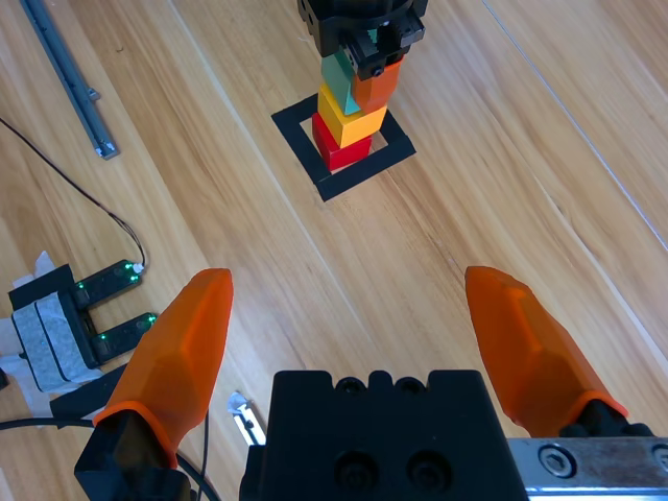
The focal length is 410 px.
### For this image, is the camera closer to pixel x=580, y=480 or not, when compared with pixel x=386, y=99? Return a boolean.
True

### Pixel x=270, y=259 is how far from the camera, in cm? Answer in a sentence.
Seen from the camera, pixel x=270, y=259 lies at a depth of 37.0 centimeters.

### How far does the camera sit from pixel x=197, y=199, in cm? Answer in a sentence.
Pixel x=197, y=199 is at a depth of 37.8 centimeters.

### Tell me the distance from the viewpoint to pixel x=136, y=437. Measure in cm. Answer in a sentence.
Measured from the camera, pixel x=136, y=437 is 8.2 centimeters away.

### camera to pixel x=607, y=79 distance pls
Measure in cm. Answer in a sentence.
Pixel x=607, y=79 appears at a camera distance of 41.3 centimeters.

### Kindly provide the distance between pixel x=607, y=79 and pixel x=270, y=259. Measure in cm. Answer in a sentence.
As the crow flies, pixel x=607, y=79 to pixel x=270, y=259 is 38.5 centimeters.

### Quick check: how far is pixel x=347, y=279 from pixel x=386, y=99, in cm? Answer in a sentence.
The distance separating pixel x=347, y=279 and pixel x=386, y=99 is roughly 15.8 centimeters.

